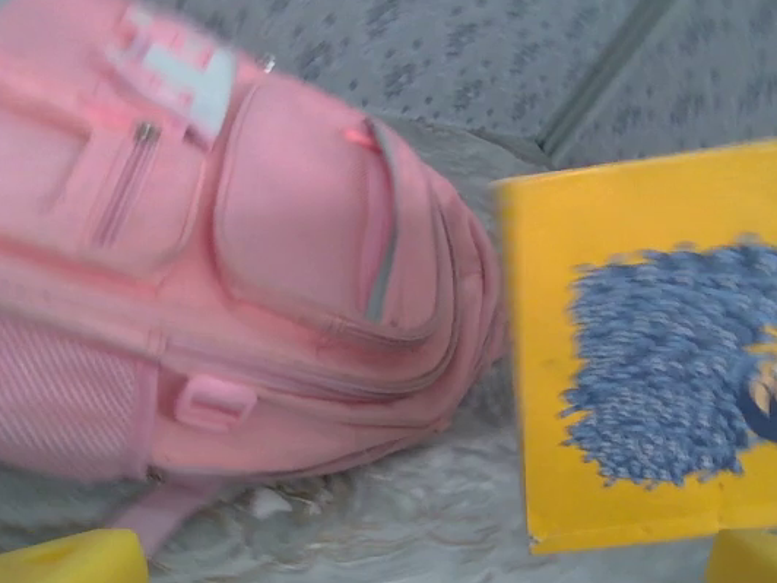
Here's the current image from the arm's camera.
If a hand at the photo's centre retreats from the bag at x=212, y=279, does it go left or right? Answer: right
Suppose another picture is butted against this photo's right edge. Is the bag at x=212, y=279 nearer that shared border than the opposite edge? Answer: no
